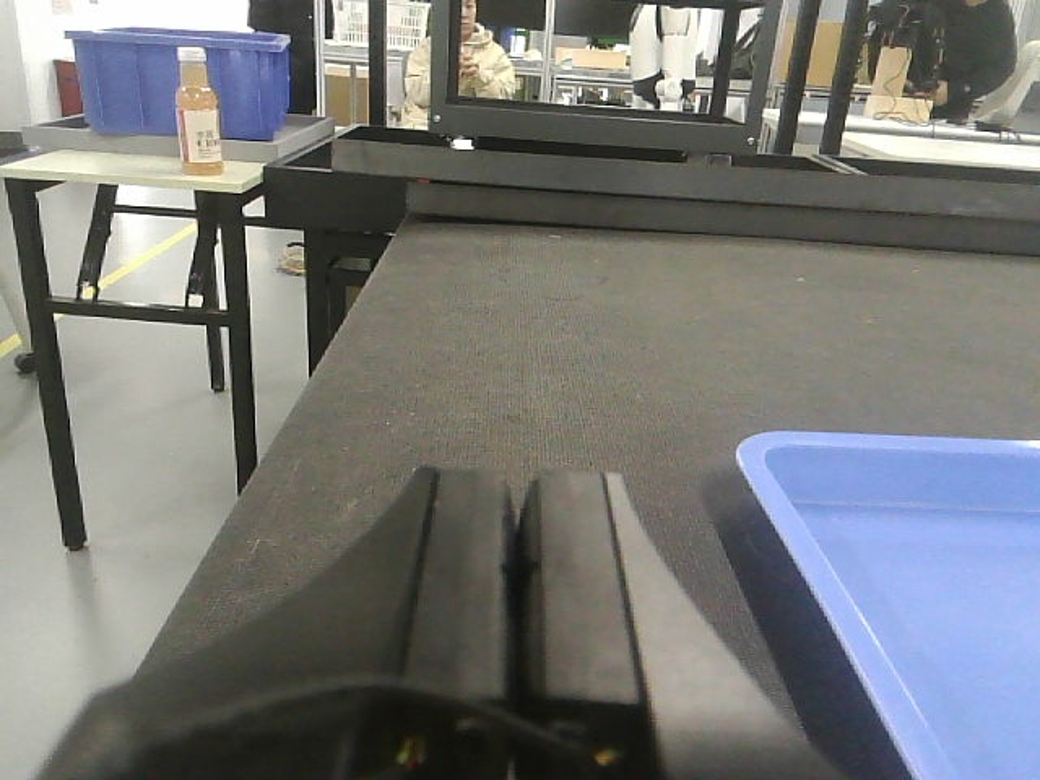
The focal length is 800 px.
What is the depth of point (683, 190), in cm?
92.7
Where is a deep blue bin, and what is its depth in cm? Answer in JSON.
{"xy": [134, 90], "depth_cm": 130.0}
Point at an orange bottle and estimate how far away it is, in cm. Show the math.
Location: (200, 111)
Edges: (191, 48), (202, 174)
Span in pixels = √((202 − 191)² + (174 − 48)²) = 126 px
Actual span ≈ 18.0 cm
Distance from the camera = focal length × actual span ÷ span in pixels = 800 × 18.0 ÷ 126 = 114.3 cm
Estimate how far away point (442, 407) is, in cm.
49.1
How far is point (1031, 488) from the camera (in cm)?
40.0
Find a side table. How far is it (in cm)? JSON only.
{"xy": [132, 163], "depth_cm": 125.6}
